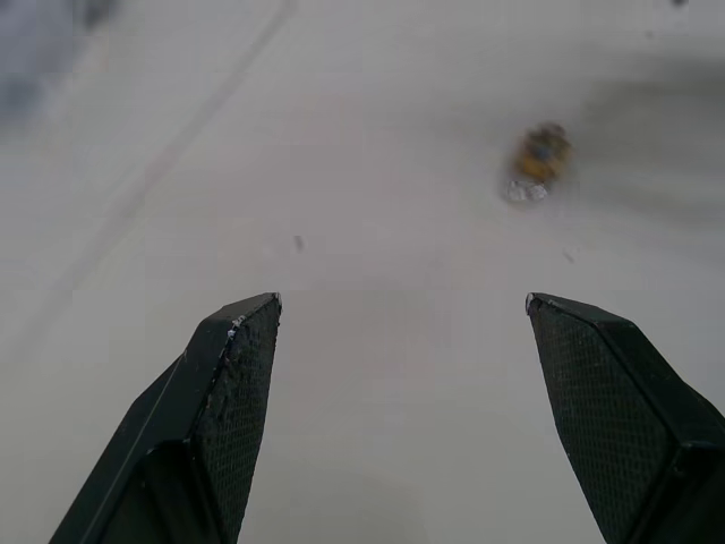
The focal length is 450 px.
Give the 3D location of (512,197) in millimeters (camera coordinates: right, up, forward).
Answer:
(69, 35, 206)

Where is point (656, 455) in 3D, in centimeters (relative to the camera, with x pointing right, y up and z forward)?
(4.0, -2.5, 6.1)

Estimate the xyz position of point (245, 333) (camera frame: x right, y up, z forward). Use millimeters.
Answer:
(-20, -10, 77)

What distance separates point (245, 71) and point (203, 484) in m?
0.262

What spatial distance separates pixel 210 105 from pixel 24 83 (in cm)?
12.0

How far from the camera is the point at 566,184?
0.209 m

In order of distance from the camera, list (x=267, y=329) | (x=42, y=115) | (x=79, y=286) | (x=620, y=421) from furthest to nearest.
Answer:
(x=42, y=115)
(x=79, y=286)
(x=267, y=329)
(x=620, y=421)

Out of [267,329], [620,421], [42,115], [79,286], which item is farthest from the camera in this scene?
[42,115]

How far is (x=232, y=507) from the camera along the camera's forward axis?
0.069 m

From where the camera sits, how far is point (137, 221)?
21.1cm

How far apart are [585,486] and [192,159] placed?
0.223 meters

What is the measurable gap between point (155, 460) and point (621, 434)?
0.067 meters

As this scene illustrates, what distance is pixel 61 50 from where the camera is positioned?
28.3cm

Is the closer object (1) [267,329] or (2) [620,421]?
(2) [620,421]

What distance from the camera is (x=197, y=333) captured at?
2.88 inches

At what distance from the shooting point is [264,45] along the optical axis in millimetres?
283

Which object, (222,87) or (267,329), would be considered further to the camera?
(222,87)

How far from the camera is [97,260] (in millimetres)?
200

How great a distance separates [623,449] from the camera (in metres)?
0.067

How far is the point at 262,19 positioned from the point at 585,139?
0.728 ft

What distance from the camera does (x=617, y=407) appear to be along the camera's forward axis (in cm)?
6.8
